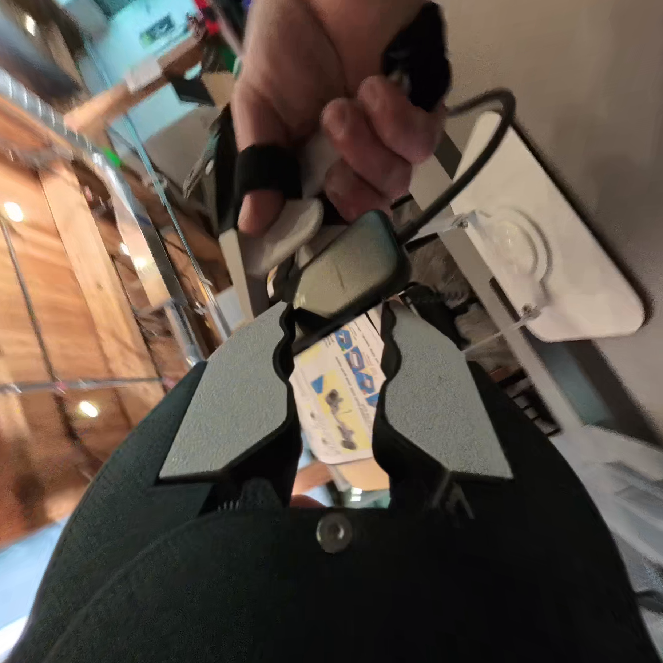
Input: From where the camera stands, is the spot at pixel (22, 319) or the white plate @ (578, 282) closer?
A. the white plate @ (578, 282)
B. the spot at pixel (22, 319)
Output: A
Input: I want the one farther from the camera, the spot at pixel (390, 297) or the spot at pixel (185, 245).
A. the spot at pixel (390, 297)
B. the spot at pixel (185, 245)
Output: B
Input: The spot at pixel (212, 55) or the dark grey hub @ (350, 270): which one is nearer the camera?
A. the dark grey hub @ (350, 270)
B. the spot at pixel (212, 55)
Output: A
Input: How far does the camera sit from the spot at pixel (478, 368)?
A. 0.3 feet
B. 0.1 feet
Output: A
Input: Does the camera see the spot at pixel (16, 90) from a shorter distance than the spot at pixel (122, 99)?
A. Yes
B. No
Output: A
